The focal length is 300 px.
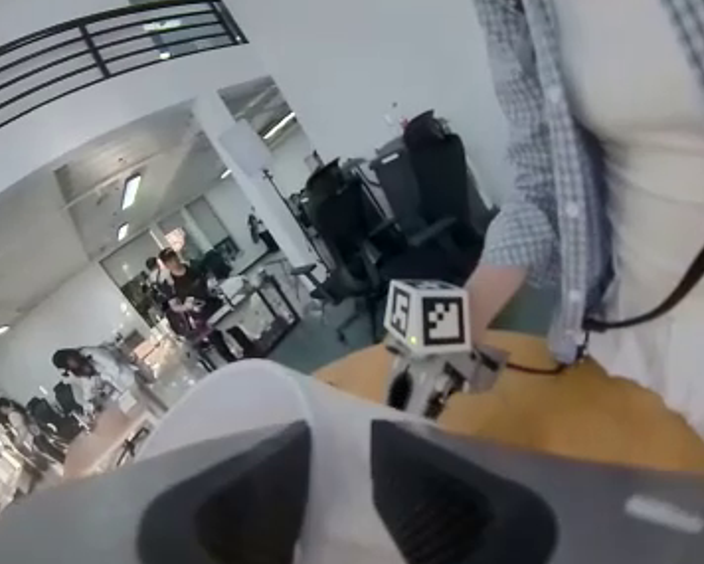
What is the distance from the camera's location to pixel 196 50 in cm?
218.8

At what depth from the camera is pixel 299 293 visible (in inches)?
115.66

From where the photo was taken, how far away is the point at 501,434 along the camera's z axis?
0.39 m

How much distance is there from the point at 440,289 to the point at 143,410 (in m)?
2.39

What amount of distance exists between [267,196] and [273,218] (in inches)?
7.64

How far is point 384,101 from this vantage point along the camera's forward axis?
2.12m

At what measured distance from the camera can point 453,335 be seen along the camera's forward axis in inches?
11.47

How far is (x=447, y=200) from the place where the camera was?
1490 mm

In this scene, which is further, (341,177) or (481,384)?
(341,177)

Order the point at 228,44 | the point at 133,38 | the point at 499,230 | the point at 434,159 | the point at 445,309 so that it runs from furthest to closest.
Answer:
the point at 228,44 → the point at 133,38 → the point at 434,159 → the point at 499,230 → the point at 445,309

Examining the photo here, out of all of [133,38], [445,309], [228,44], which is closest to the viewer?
[445,309]

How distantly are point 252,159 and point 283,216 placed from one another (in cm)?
63.6

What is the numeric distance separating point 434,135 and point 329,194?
0.61 metres

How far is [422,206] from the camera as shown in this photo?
1.78 metres

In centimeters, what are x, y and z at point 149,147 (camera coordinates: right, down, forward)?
(-220.1, -148.9, 266.0)

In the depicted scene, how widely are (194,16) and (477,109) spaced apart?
289.3cm

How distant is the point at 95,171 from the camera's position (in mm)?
2265

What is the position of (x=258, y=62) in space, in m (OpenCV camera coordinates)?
(-0.917, -2.239, 2.507)

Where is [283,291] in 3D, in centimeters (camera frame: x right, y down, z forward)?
(-65.1, 9.6, 278.6)

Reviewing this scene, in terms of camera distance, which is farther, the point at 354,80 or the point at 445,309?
the point at 354,80

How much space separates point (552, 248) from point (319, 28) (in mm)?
2650

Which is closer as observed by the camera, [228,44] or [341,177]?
[341,177]

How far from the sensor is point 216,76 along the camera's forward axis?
222.7 cm
